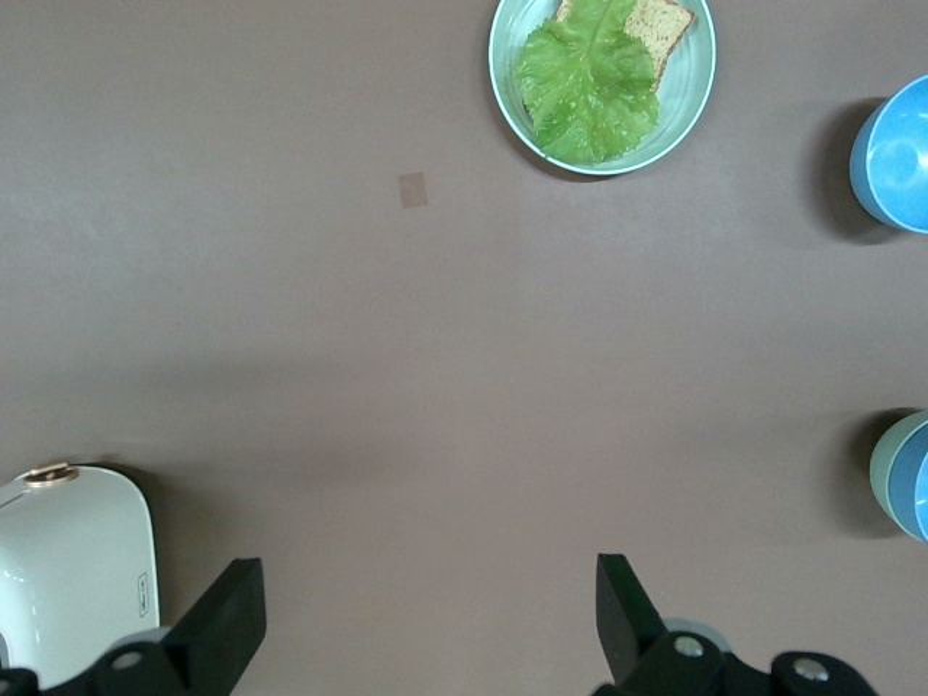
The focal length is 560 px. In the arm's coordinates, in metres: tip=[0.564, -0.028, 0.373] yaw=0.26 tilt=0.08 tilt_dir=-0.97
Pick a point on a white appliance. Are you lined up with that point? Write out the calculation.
White appliance: at (79, 579)
Going straight down, the gripper lands at: (447, 354)
Gap right in the picture ≈ -0.296 m
Gap up in the picture ≈ -0.155 m
Picture right, in the arm's axes = (cos(yaw), sin(yaw)) = (cos(0.26), sin(0.26)) = (0.966, 0.257)
Picture up, in the arm's axes = (-sin(yaw), cos(yaw)) = (-0.257, 0.966)
Move = gap right × picture right + gap up × picture up = -0.296 × (0.966, 0.257) + (-0.155) × (-0.257, 0.966) = (-0.246, -0.226) m
New position = tip + move = (0.564, -0.028) + (-0.246, -0.226) = (0.318, -0.254) m
Distance to move = √((-0.246)² + (-0.226)²) = 0.334 m
Lined up (within 0.02 m)? 0.334 ≥ 0.02, so no
